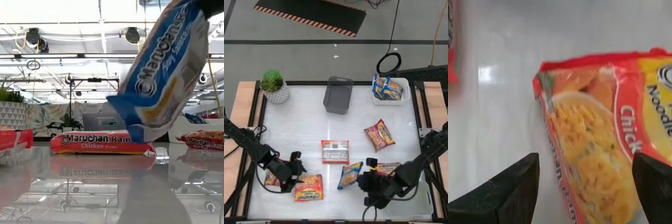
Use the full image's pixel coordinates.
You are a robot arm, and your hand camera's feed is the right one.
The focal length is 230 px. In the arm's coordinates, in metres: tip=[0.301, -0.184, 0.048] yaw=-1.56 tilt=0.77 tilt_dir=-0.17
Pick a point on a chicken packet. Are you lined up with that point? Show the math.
Chicken packet: pixel (603, 138)
Where the gripper would land if lowered vertically: (582, 171)
Error right in the image: about 0.013 m
Error up in the image: about 0.019 m
Image right, in the arm's axes = (cos(yaw), sin(yaw)) = (cos(-1.56), sin(-1.56)) = (0.011, -1.000)
Image up, in the arm's axes = (-sin(yaw), cos(yaw)) = (1.000, 0.011)
Move = error right * image right + error up * image up = 0.013 * (0.011, -1.000) + 0.019 * (1.000, 0.011) = (0.019, -0.013) m
Target = tip + move = (0.301, -0.184) + (0.019, -0.013) = (0.320, -0.197) m
Length of the move = sqrt(0.019^2 + (-0.013)^2) = 0.023 m
Lined up (within 0.02 m)? 0.023 >= 0.02, so no
